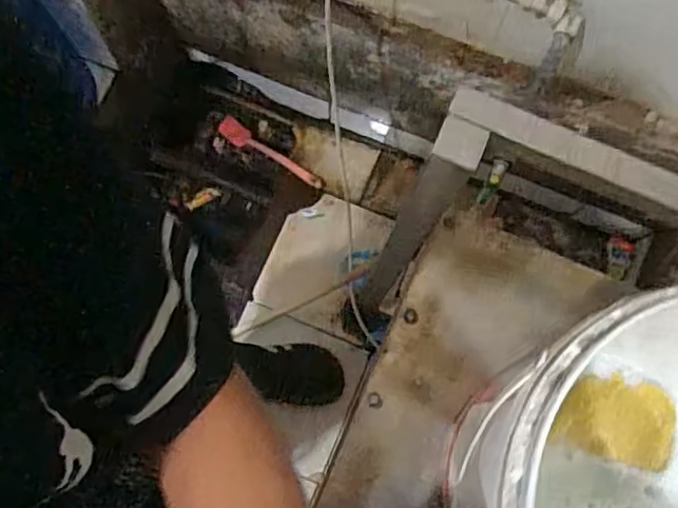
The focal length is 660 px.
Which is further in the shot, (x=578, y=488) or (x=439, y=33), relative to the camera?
(x=439, y=33)

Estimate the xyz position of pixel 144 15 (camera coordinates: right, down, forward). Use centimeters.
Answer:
(-40.7, -50.1, 137.8)

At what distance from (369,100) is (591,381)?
2.776 ft

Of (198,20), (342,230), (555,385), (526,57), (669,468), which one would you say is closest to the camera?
(555,385)

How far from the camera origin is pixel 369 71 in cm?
122.9

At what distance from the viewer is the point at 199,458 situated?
35.0 centimetres

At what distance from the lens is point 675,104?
3.406 ft

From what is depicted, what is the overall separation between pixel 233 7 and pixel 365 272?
1.926 ft

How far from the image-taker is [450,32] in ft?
3.617

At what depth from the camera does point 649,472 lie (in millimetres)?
647

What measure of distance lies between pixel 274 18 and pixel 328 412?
0.801m

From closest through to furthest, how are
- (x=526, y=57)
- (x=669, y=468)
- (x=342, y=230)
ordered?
(x=669, y=468) → (x=526, y=57) → (x=342, y=230)

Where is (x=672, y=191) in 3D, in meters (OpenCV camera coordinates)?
(0.278, -0.052, 0.553)

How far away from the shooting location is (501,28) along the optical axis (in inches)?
41.28

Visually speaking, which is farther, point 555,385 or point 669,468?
point 669,468

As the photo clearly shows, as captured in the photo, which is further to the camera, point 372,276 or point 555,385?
point 372,276

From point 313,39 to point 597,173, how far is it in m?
0.748

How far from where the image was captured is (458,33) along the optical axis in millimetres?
1097

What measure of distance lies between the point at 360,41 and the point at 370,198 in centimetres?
48.7

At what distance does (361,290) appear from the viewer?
1399 millimetres

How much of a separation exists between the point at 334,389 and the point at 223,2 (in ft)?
2.639

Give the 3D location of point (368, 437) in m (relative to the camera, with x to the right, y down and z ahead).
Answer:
(0.031, 0.193, 0.690)

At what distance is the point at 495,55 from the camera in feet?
3.637
